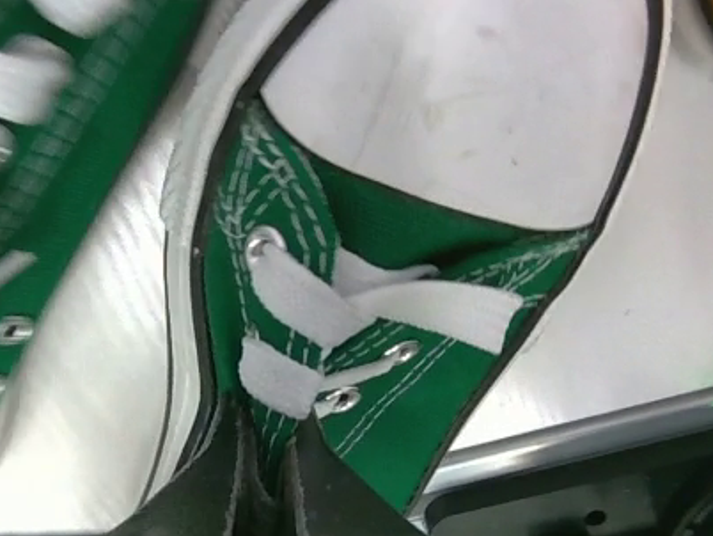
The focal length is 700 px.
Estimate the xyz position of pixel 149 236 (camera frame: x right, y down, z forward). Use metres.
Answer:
(-0.054, -0.008, 0.178)

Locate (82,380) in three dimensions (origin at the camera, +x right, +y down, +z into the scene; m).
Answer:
(-0.081, 0.033, 0.195)

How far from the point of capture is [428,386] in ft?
0.443

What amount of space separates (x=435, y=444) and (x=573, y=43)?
0.265ft

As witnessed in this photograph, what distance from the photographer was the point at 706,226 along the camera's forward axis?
0.184 meters

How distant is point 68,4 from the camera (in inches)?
4.16

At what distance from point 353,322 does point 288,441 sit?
0.076ft

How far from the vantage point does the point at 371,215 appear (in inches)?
4.58

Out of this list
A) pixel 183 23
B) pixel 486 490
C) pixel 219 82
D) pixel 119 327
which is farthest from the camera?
pixel 486 490

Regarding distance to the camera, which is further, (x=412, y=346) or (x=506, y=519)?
(x=506, y=519)

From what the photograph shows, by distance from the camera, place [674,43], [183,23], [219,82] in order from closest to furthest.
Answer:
1. [219,82]
2. [183,23]
3. [674,43]

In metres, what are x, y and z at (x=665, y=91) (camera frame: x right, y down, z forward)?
(0.070, -0.040, 0.169)

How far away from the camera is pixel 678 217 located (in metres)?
0.182

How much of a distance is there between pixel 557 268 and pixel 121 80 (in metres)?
0.087

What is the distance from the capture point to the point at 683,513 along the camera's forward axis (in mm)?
204

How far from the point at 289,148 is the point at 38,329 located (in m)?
0.121

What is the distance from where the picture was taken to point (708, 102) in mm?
171

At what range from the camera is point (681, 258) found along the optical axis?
187 millimetres

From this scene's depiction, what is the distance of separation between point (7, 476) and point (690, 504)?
20.6cm

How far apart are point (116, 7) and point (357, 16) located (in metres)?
0.039

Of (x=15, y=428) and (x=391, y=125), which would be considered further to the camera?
(x=15, y=428)

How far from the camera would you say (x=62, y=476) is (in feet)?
0.684

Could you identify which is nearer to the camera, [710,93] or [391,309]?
[391,309]
